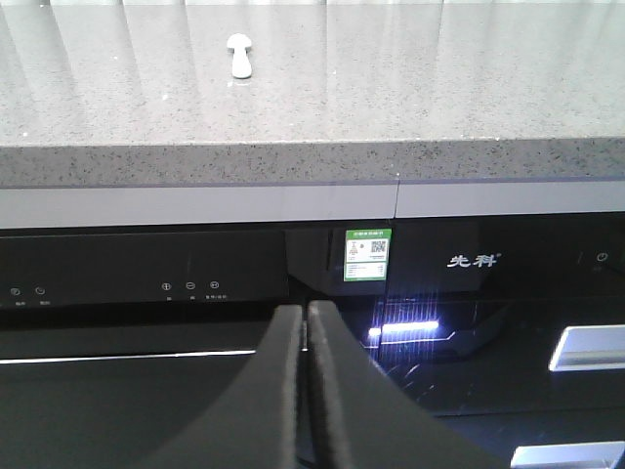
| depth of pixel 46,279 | 481 millimeters |
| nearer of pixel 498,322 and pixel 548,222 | pixel 548,222 |
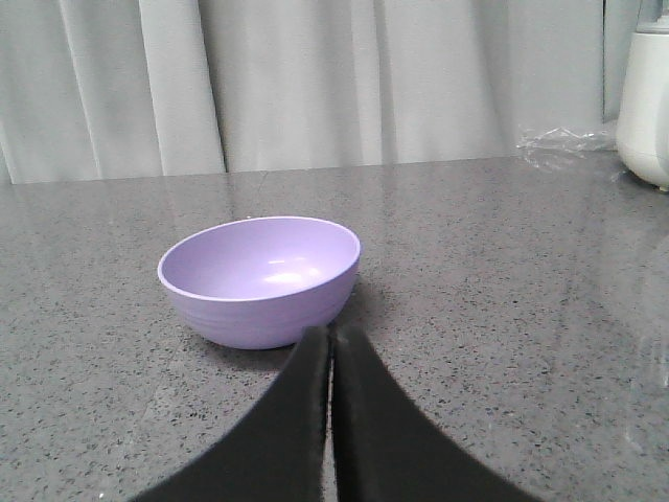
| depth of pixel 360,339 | 108 millimeters |
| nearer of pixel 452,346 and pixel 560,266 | pixel 452,346 |
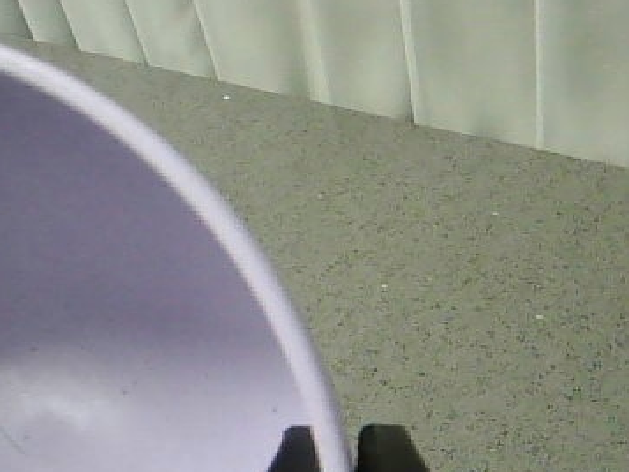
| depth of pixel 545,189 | 745 millimeters |
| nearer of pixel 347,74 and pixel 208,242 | pixel 208,242 |
